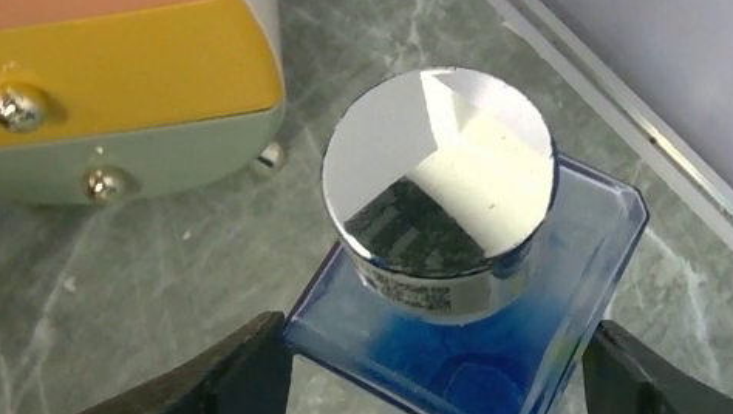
From the viewpoint of this shot, is point (x=619, y=354) under 2.5 inches away?
A. No
B. Yes
A. No

Are the camera and point (x=42, y=139) separated by more than 30 inches?
A. No
B. Yes
A. No

Please estimate how far point (x=619, y=354) lies from point (x=480, y=164).
A. 8.2 inches
B. 1.8 inches
C. 3.8 inches
B. 1.8 inches

What's the depth to point (x=647, y=309)?
A. 36.2 inches
B. 23.3 inches
C. 15.0 inches
D. 56.3 inches
C. 15.0 inches

Please report the distance between the lens and point (x=229, y=215).
A. 17.7 inches
B. 26.0 inches
A. 17.7 inches

Verify: point (x=170, y=363) has smaller depth from the camera than point (x=480, y=164).
A. No
B. Yes
A. No

I'd like the distance from the camera to point (x=57, y=283).
A. 17.7 inches
B. 8.9 inches
A. 17.7 inches

need distance point (x=229, y=215) to point (x=42, y=139)
A. 2.2 inches
B. 4.6 inches
B. 4.6 inches

